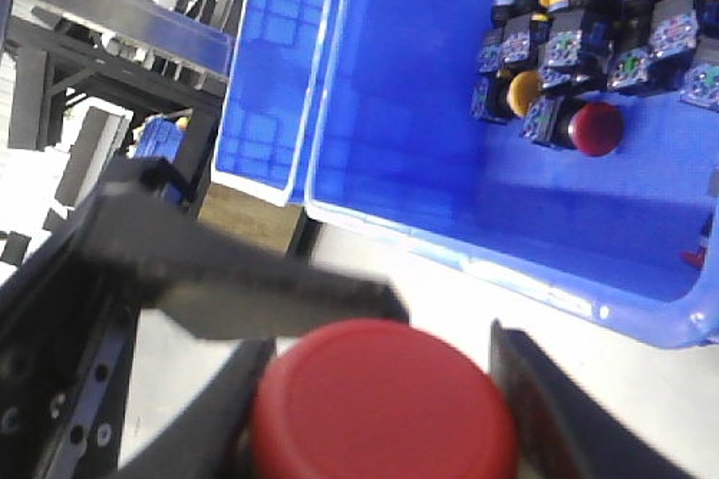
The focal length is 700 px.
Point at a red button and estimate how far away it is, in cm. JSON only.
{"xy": [382, 438], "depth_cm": 9.2}
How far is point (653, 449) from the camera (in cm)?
7.9
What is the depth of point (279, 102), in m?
1.00
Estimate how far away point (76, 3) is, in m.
0.93
